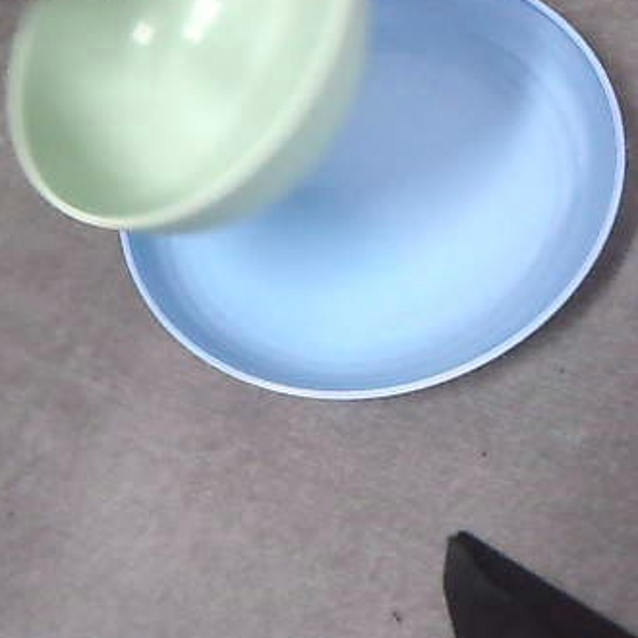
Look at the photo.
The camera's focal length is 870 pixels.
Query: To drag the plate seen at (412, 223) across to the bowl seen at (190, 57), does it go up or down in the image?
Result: Up
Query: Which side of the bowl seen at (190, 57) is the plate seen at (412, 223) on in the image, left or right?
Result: Right
